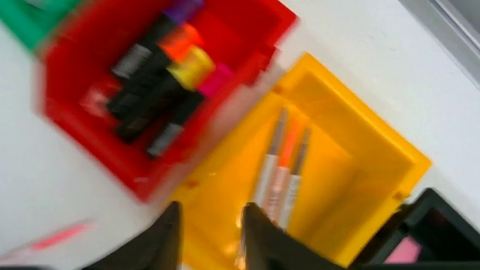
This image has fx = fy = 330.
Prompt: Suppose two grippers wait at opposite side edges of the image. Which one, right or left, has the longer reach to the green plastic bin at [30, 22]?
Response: right

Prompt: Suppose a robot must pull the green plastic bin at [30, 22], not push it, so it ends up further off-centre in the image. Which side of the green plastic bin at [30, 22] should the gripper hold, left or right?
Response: left

